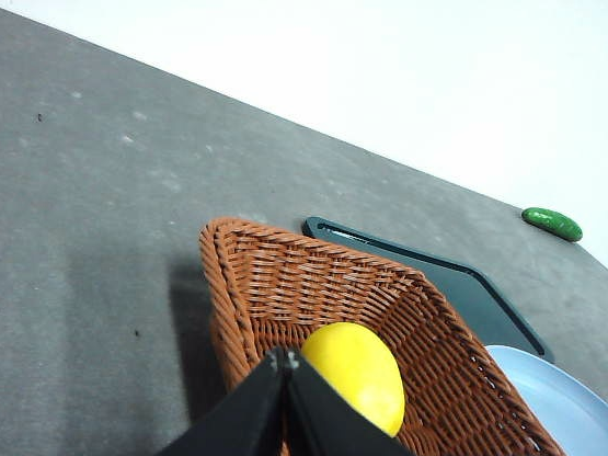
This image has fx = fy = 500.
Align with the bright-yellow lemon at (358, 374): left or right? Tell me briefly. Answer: right
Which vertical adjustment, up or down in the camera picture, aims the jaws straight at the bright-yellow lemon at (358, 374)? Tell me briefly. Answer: Down, in the image.
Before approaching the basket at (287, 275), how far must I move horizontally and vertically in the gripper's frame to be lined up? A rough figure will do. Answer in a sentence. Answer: Move 2 millimeters right and 56 millimeters down.
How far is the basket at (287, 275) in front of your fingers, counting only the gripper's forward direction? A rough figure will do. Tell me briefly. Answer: About 202 millimeters, forward only.
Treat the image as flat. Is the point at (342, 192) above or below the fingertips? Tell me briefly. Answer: In the image, the point at (342, 192) is above the fingertips.
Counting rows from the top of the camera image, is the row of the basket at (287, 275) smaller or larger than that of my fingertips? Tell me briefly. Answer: The row number is smaller for the basket at (287, 275).
